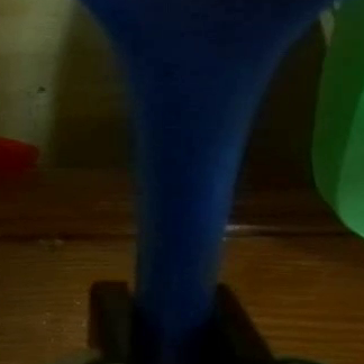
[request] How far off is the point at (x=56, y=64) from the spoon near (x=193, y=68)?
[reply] roughly 38.1 cm
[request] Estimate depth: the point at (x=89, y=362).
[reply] roughly 13.0 cm
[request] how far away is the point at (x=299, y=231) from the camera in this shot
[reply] roughly 39.2 cm
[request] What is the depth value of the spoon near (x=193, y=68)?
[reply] roughly 12.2 cm
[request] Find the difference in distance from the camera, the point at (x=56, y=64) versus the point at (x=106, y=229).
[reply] roughly 11.6 cm
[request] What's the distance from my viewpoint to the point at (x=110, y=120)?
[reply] roughly 52.3 cm
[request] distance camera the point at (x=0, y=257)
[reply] roughly 37.3 cm
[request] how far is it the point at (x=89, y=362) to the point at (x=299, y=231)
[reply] roughly 27.1 cm
